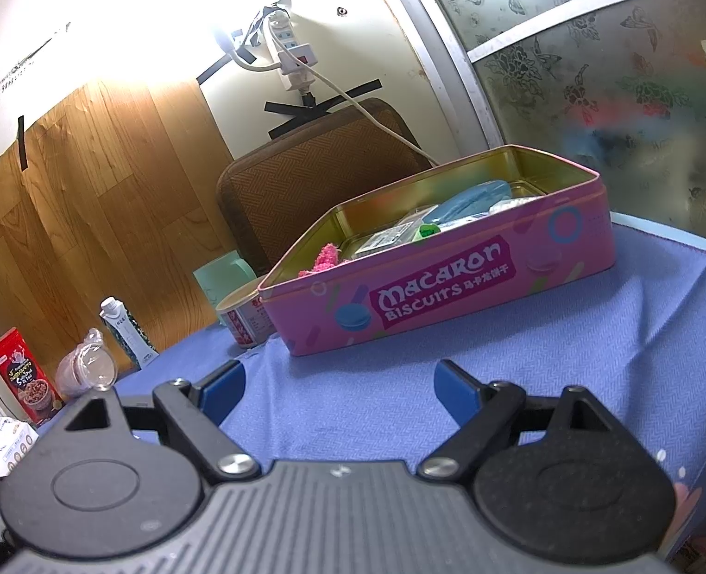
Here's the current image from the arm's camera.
<question>Not the pixel distance, the real one: how far is the tin near (441,287) from the spot at pixel (309,453)? Round it.</question>
<answer>6 in</answer>
<question>Can you tell how far the tin near (441,287) is from the camera? Round it.</question>
<answer>10 in</answer>
<question>What distance is the spot at pixel (323,9) from the camera at? Round it.</question>
<answer>20 in</answer>
<question>Give the depth of the spot at pixel (410,191) relative to the camera. Round it.</question>
<answer>20 in</answer>
<question>closer to camera: the spot at pixel (438,171) or the spot at pixel (424,117)?</question>
<answer>the spot at pixel (438,171)</answer>
<question>What distance separates the spot at pixel (309,453) from the camera? Round it.</question>
<answer>8 in</answer>
<question>Measure the straight-line distance from the spot at pixel (410,191) to the spot at pixel (467,285). Round it.</question>
<answer>12 in</answer>
